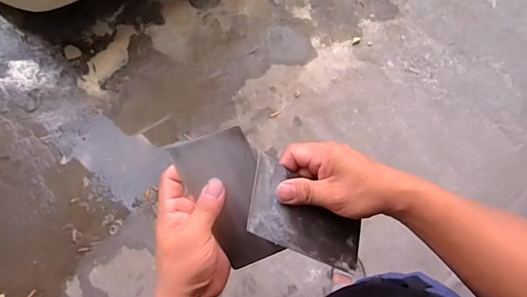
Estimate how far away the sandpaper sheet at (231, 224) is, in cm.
38.3
